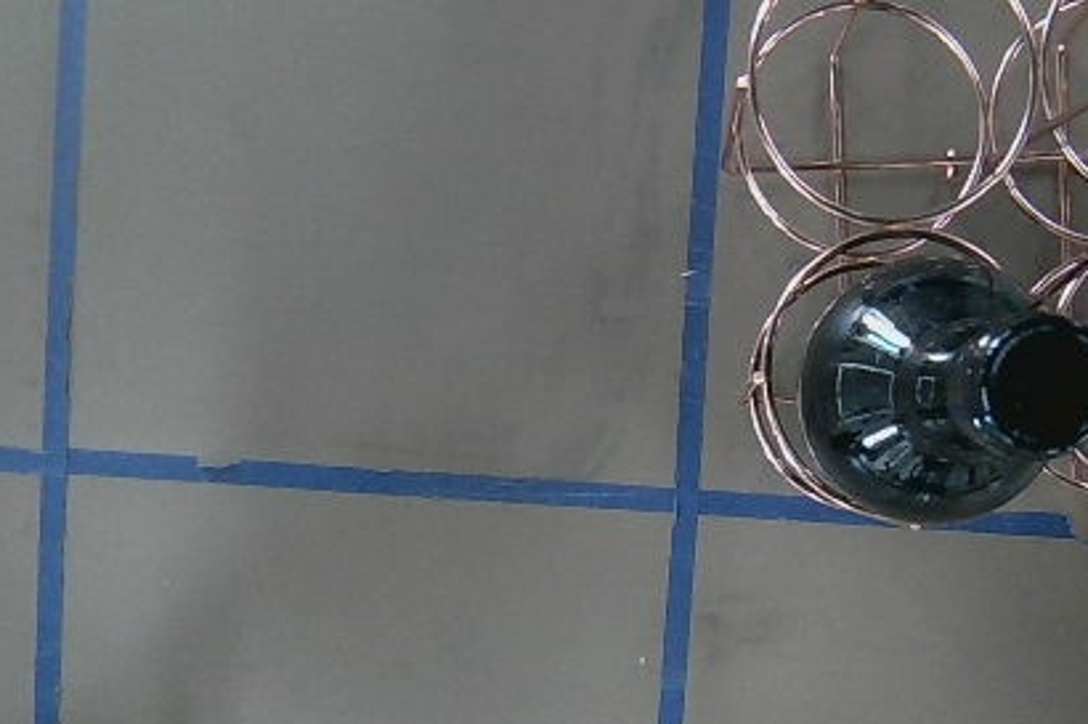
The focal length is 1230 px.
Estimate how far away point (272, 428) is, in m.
0.475
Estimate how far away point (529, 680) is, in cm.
48.5
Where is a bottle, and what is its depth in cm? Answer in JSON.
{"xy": [940, 391], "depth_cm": 28.0}
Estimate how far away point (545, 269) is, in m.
0.474
